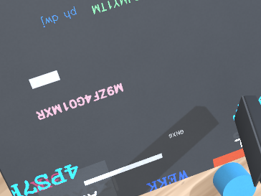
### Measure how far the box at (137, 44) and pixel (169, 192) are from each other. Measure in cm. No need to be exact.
Approx. 11 cm

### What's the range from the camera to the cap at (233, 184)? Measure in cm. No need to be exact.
Approx. 20 cm

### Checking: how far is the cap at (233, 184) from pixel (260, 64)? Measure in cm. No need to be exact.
Approx. 8 cm

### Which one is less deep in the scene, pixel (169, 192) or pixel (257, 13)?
Pixel (257, 13)

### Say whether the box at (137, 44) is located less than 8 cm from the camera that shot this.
Nope

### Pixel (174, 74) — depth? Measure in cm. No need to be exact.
Approx. 13 cm

